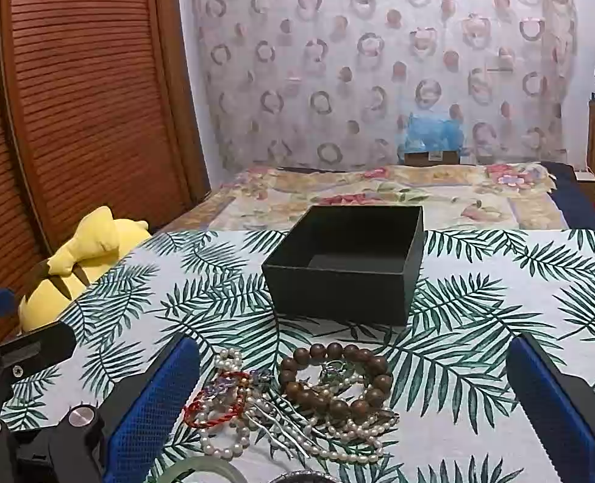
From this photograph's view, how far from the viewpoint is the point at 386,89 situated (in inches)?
79.07

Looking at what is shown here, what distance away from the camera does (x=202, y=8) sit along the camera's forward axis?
2.077 metres

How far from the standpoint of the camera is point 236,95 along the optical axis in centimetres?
229.0

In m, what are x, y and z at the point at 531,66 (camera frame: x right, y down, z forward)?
(1.259, -0.983, 1.614)

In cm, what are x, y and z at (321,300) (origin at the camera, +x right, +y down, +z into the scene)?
(2.1, 5.2, 32.9)

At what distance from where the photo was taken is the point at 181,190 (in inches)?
60.46

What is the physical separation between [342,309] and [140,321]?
230 millimetres

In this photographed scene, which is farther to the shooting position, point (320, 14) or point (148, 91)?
point (320, 14)

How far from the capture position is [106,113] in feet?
3.621

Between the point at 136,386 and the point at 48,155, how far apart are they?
1.099 meters

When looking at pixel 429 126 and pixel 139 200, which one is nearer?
pixel 139 200

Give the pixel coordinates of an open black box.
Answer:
[350, 270]

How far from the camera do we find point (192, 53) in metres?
2.240

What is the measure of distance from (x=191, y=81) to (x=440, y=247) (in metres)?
2.397

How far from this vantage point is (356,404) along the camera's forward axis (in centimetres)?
23.5

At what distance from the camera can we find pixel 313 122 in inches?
87.50

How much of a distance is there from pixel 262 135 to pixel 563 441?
2.437 meters

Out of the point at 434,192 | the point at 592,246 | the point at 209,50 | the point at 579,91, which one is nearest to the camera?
the point at 592,246
